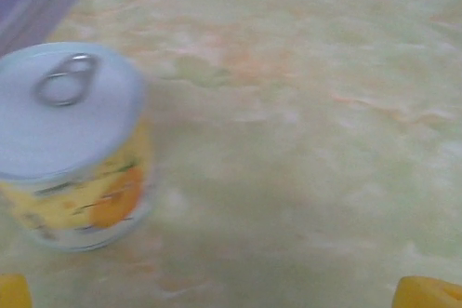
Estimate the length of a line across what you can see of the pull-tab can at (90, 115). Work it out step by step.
Physical span ~ 7.1 cm
Edge pixels: (5, 199), (136, 71)
Apparent span = sqrt((136 - 5)**2 + (199 - 71)**2) = 183 px
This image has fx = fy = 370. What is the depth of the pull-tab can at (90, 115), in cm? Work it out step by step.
Distance from the camera = focal length * physical span / apparent span = 370 * 7.1 / 183 = 14.4 cm
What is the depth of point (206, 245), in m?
0.174
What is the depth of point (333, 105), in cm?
22.6
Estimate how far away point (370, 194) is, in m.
0.190
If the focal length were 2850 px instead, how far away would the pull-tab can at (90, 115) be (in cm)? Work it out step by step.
Distance from the camera = focal length * physical span / apparent span = 2850 * 7.1 / 183 = 110.6 cm
